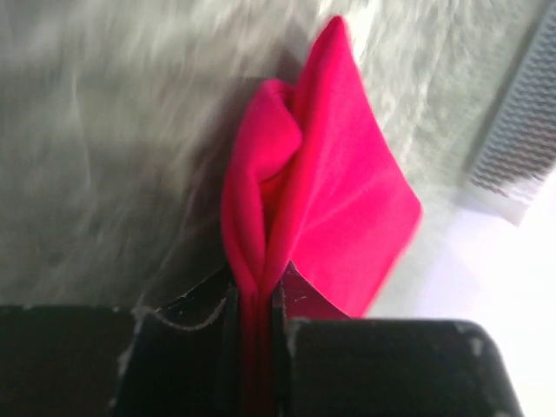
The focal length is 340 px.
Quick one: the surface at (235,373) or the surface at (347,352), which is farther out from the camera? the surface at (235,373)
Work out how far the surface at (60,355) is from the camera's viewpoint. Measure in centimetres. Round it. ~3 cm
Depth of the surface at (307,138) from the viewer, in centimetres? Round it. ~13 cm
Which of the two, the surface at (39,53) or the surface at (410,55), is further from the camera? the surface at (410,55)
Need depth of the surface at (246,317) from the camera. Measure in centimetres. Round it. ~9 cm
